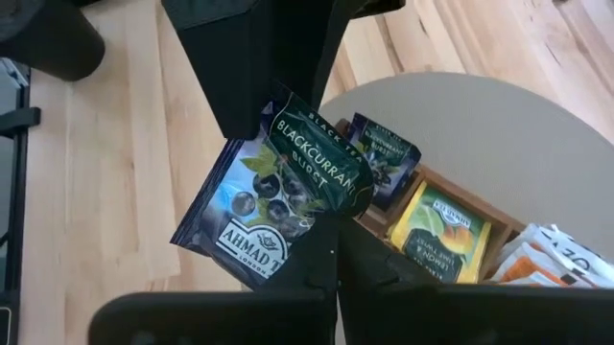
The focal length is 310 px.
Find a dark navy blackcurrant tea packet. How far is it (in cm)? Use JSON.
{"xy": [293, 173], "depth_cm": 11.3}
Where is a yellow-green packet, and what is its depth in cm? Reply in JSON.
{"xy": [439, 233], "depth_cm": 23.7}
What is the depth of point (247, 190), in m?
0.115
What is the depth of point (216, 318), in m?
0.035
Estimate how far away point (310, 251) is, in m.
0.075
